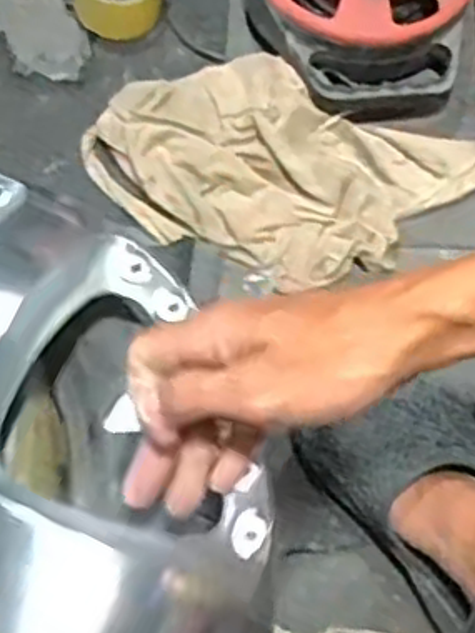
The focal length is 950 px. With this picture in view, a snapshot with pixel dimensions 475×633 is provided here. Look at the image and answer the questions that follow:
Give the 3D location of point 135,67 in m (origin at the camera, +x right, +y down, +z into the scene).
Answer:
(-0.094, -0.231, 0.868)

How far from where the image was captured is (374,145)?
0.805 meters

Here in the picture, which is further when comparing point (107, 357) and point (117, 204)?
point (117, 204)

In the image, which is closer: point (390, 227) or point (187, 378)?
point (187, 378)

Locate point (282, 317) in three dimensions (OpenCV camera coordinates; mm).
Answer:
(19, 0, 400)

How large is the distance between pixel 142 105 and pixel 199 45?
12.9 centimetres

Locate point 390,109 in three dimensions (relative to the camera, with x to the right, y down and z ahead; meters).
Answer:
(0.132, -0.178, 0.805)

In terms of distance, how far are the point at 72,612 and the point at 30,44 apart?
568 mm

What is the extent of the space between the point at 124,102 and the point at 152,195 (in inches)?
3.66

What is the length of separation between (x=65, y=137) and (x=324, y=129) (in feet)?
0.767

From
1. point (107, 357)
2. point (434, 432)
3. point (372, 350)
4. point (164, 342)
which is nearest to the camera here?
point (372, 350)

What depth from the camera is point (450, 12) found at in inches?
31.13

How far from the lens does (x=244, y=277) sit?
77.4 centimetres

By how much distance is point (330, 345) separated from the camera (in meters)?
0.393

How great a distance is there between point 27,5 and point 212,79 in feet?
0.735

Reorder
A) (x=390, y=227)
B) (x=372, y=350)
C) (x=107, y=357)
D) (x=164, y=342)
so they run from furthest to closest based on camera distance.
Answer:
(x=390, y=227)
(x=107, y=357)
(x=164, y=342)
(x=372, y=350)

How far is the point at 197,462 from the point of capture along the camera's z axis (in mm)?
468

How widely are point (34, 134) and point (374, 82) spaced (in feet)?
1.000

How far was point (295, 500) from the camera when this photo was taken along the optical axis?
70.1 cm

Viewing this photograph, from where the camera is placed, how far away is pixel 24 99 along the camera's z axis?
2.793 feet

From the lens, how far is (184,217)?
0.788 metres

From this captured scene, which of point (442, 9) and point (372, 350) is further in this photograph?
point (442, 9)

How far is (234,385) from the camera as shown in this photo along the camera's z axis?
0.400m
